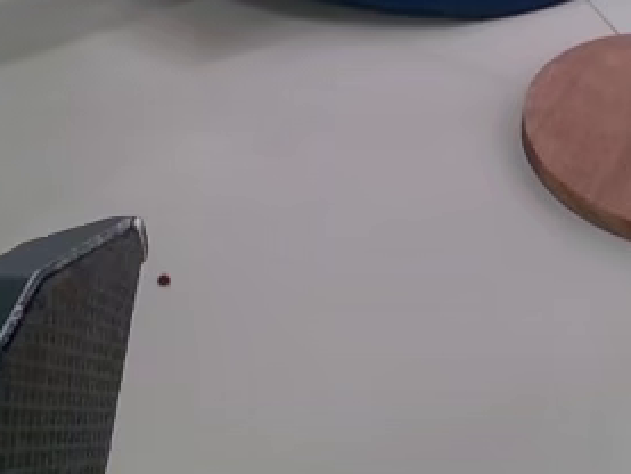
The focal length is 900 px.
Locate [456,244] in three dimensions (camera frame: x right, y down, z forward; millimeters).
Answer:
(57, 3, 363)

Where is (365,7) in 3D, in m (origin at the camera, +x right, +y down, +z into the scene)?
(0.027, -0.123, 0.479)

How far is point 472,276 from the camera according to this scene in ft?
1.154

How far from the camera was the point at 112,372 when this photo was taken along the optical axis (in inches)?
3.69

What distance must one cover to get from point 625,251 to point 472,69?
0.435ft

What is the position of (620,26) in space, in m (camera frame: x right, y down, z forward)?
(0.161, -0.111, 0.467)

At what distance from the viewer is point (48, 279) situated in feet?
0.252

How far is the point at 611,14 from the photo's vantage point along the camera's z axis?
0.474m

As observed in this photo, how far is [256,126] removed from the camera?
0.417m

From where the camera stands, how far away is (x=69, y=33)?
473mm

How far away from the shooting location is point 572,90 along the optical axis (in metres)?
0.418

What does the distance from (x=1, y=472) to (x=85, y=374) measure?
0.059 feet

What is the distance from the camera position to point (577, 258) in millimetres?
356

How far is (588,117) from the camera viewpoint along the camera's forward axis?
0.405 meters
